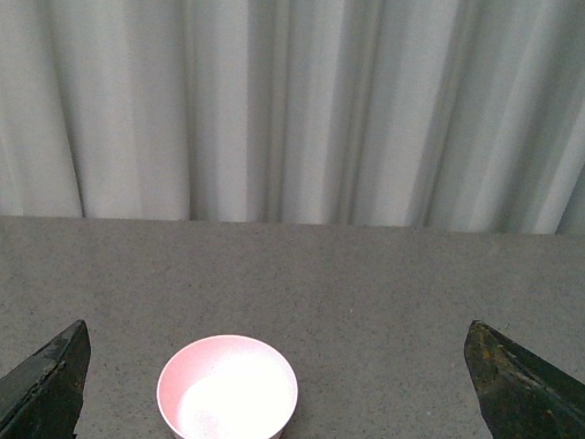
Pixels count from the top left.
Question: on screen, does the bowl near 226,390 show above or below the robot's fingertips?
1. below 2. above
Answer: 1.

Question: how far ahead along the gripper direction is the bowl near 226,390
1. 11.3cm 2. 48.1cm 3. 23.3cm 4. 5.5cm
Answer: 3.

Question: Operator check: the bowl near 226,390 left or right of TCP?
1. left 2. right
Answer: 1.

